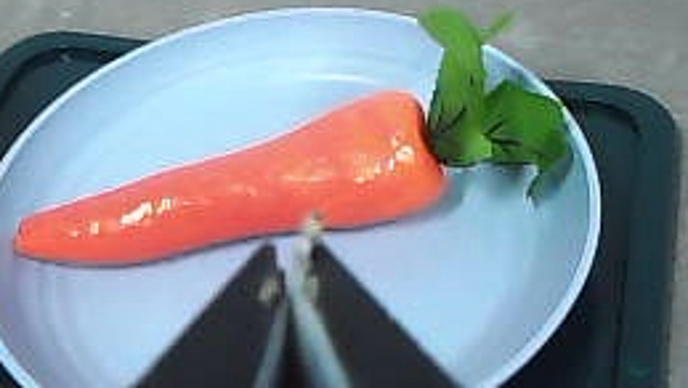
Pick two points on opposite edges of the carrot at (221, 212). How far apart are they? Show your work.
Actual size ≈ 11.6 cm
Edge pixels: (83, 262), (426, 140)
Size in pixels = √((426 - 83)² + (262 - 140)²) = 364 px
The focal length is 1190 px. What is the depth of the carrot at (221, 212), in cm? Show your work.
Distance from the camera = focal length · actual size / size in pixels = 1190 · 11.6 / 364 = 37.9 cm
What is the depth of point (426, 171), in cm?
37.9
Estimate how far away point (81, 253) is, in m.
0.381
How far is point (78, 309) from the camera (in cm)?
37.9
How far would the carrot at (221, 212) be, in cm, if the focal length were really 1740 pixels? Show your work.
Distance from the camera = focal length · actual size / size in pixels = 1740 · 11.6 / 364 = 55.5 cm
